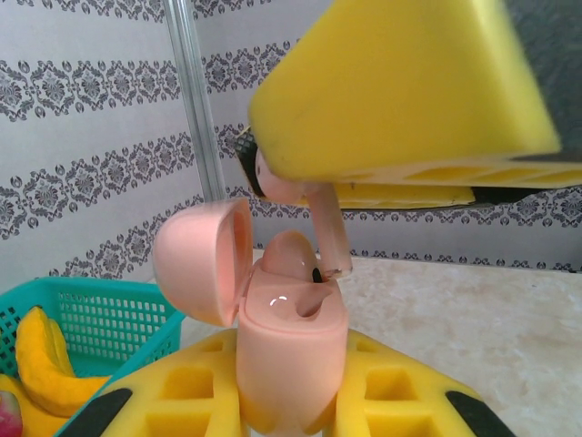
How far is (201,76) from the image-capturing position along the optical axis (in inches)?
27.93

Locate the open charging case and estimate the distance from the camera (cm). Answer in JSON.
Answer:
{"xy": [291, 338], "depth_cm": 5.7}

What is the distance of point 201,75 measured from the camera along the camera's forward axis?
0.709m

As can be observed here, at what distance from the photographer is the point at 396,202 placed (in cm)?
9.2

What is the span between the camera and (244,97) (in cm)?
69.8

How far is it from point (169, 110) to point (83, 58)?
18.1cm

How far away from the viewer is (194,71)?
0.698m

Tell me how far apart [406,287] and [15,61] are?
1.975 feet

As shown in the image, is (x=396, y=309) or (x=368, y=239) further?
(x=368, y=239)

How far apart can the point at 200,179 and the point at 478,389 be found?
0.625 m

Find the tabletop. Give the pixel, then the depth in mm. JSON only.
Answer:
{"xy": [473, 318], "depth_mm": 446}

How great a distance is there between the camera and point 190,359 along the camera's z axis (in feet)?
0.239

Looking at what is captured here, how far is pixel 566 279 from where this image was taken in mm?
492

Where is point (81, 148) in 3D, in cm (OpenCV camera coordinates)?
(-30.1, -10.7, 52.5)

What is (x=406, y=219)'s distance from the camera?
25.98 inches

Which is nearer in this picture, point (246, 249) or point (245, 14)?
point (246, 249)

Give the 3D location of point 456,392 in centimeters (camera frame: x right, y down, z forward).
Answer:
(3.0, 3.0, 6.2)

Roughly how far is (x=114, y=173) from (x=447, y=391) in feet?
2.000

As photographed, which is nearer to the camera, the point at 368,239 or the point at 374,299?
the point at 374,299
